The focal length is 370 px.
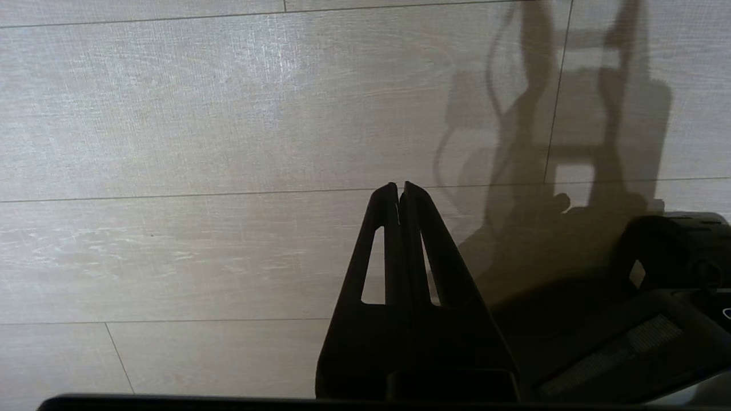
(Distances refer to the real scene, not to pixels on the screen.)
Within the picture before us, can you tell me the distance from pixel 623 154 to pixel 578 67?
0.392 feet

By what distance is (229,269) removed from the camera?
506 mm

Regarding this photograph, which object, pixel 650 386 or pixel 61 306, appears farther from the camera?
pixel 61 306

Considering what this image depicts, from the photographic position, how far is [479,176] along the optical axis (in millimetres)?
444

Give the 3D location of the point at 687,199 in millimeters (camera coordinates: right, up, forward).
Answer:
(387, 12, 448)

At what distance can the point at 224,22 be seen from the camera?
0.385 m

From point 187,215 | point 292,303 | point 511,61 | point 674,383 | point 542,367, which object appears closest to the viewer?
point 674,383

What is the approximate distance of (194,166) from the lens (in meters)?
0.448

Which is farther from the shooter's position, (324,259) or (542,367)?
(324,259)

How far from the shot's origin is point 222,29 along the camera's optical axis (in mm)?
388

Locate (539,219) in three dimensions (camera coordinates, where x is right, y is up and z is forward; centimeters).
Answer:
(21.5, -1.3, 46.4)

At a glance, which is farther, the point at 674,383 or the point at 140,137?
the point at 140,137

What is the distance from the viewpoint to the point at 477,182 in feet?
1.469

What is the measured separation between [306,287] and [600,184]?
0.393 meters

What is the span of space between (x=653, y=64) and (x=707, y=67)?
5.5 centimetres

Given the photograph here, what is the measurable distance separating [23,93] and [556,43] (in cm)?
59.0

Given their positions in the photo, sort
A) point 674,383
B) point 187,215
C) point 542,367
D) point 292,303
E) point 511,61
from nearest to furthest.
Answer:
point 674,383, point 542,367, point 511,61, point 187,215, point 292,303

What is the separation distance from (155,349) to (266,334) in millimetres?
184

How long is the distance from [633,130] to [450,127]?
205 millimetres

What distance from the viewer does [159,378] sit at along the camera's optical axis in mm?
602

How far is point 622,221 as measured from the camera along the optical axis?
1.515 feet

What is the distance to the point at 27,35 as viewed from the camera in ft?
1.300

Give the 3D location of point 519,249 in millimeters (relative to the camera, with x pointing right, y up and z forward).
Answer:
(196, -52, 481)
